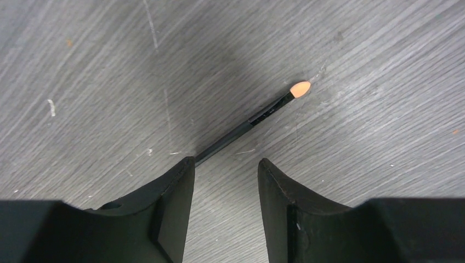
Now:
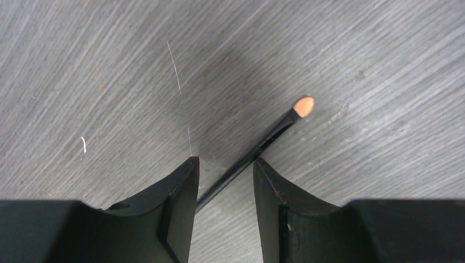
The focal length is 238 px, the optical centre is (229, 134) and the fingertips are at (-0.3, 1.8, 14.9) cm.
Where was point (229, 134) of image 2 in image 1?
[208, 96]
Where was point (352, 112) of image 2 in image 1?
[329, 74]
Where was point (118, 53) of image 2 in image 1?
[89, 5]
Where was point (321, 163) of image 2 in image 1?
[298, 126]
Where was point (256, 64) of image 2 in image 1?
[235, 23]
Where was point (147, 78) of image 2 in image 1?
[121, 35]
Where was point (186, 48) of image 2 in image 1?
[162, 2]
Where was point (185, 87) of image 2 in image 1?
[162, 45]
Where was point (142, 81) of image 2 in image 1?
[116, 38]
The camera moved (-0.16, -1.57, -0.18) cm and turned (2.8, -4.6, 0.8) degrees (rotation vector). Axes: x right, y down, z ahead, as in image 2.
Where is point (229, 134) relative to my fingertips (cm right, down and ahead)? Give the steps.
Match in image 1: (208, 96)
Lens distortion: small
With the camera's turn undone = (208, 96) rotated by (-2.8, 4.6, -0.8) degrees = (227, 108)
Shift in y = 108 - 134 = -26 px
Pixels from centre = 108 - 134 = -26 px
Depth = (focal length × move down - pixels from centre × move ahead) / shift = (238 × (-1.57) - (-26) × (-0.18)) / (-26) = (-373.66 - 4.68) / (-26) = -378.34 / (-26) = 14.6 cm
Right of the camera = (x - centre x) × depth / focal length = (229 - 229) × 14.6 / 238 = 0.0 cm
Down from the camera = (y - centre y) × depth / focal length = (134 - 134) × 14.6 / 238 = 0.0 cm
Offset = (right, down, depth) - fingertips = (0.0, 0.0, 14.6) - (-0.3, 1.8, 14.9) = (0.3, -1.8, -0.3) cm
Would the fingertips close on that exact spot? maybe
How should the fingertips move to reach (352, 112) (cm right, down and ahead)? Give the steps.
Match in image 1: (329, 74)
Lens distortion: small
With the camera's turn undone = (329, 74) rotated by (-2.8, 4.6, -0.8) degrees = (350, 83)
Shift in y = 83 - 112 = -29 px
Pixels from centre = 83 - 134 = -51 px
Depth = (focal length × move down - pixels from centre × move ahead) / shift = (238 × (-1.57) - (-51) × (-0.18)) / (-29) = (-373.66 - 9.18) / (-29) = -382.84 / (-29) = 13.2 cm
Right of the camera = (x - centre x) × depth / focal length = (352 - 229) × 13.2 / 238 = 6.8 cm
Down from the camera = (y - centre y) × depth / focal length = (112 - 134) × 13.2 / 238 = -1.2 cm
Offset = (right, down, depth) - fingertips = (6.8, -1.2, 13.2) - (-0.3, 1.8, 14.9) = (7.1, -3.0, -1.7) cm
Would the fingertips close on that exact spot? no
